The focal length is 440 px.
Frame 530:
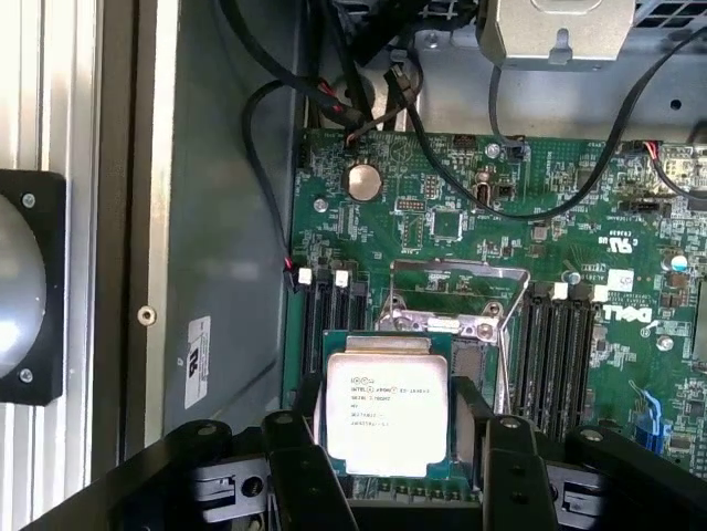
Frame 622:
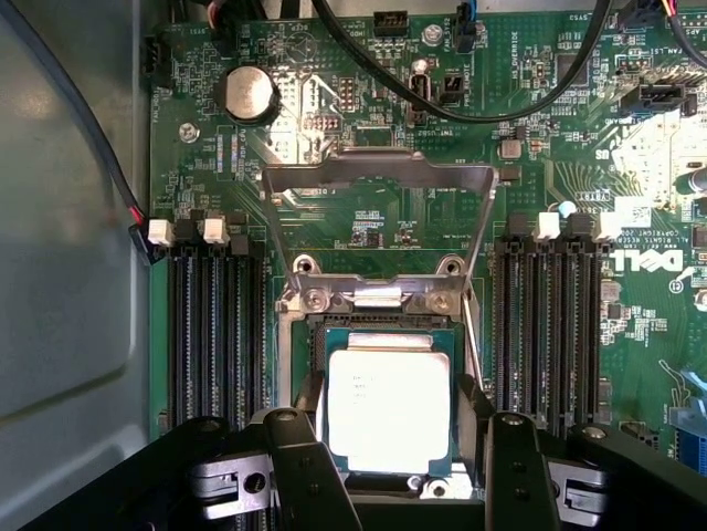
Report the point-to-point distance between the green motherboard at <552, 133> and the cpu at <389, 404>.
About 12 cm
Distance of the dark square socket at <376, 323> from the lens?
About 16 cm
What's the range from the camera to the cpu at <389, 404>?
About 14 cm
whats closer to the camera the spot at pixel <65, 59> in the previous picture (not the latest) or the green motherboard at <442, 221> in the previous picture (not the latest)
The green motherboard at <442, 221> in the previous picture (not the latest)
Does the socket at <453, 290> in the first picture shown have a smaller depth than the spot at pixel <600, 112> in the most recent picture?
No
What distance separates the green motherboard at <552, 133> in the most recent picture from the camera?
About 16 cm
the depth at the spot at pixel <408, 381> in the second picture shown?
About 14 cm
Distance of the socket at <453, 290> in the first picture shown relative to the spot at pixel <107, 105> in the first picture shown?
About 19 cm
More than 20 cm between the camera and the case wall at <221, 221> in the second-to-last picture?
No
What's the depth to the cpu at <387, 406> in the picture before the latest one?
About 14 cm
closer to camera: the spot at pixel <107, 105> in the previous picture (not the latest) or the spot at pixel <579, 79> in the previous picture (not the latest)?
The spot at pixel <107, 105> in the previous picture (not the latest)
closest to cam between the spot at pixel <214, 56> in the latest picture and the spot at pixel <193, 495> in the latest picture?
The spot at pixel <193, 495> in the latest picture
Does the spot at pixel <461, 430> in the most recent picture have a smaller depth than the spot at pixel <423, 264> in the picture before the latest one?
Yes
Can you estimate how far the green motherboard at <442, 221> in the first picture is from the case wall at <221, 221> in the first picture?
About 13 cm
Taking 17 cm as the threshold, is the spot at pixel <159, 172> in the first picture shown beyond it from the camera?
No
